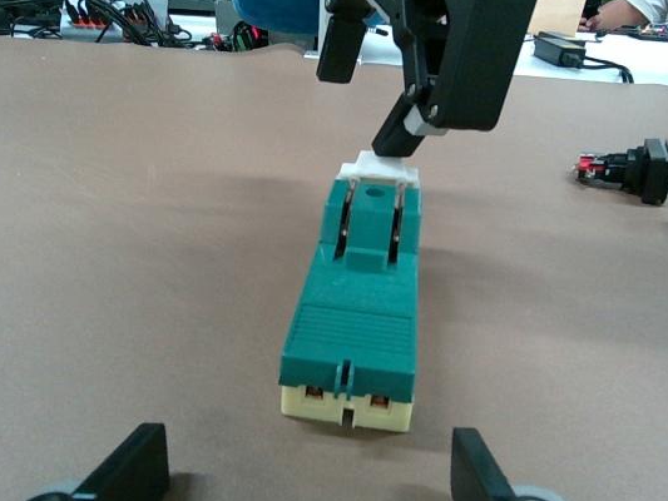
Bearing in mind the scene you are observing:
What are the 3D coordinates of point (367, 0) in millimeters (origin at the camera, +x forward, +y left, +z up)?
(254, -17, 128)

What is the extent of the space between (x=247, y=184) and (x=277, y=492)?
227 millimetres

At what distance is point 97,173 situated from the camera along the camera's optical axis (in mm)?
334

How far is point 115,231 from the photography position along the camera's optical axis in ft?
0.882

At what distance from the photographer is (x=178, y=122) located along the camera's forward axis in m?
0.438

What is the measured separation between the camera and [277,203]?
0.310 meters

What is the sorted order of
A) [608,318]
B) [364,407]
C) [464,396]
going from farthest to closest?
[608,318]
[464,396]
[364,407]

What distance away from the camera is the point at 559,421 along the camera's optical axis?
0.559 ft

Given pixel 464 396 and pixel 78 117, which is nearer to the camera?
pixel 464 396

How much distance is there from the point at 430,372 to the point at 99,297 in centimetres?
14.9

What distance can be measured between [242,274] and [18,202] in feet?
0.519

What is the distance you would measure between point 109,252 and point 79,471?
0.130m

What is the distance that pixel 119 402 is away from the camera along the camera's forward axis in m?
0.167

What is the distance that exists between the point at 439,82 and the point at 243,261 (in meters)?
0.126

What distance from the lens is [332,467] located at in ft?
0.492

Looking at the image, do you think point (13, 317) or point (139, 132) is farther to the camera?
point (139, 132)

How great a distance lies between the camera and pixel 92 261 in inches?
9.52

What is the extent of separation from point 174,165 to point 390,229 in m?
0.210

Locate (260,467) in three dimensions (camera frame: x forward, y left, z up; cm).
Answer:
(14.9, 2.3, -6.8)

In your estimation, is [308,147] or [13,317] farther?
[308,147]

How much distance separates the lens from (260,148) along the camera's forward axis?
393mm

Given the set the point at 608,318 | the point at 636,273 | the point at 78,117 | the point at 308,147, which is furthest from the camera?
the point at 78,117

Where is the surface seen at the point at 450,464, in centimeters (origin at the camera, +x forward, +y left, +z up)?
(15.3, -3.8, -6.9)
